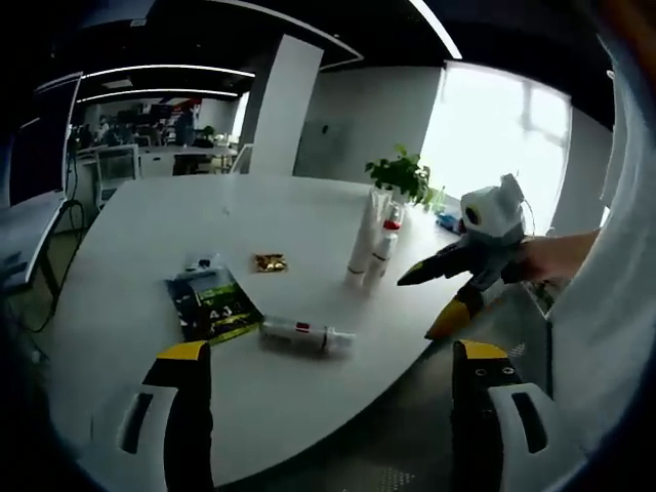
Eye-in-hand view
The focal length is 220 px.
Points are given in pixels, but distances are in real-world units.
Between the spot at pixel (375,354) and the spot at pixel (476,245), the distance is 201 mm.
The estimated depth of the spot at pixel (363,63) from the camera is 2586 mm.
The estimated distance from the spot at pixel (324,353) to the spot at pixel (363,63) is 3931 mm.
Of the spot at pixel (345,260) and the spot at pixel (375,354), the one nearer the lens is the spot at pixel (375,354).
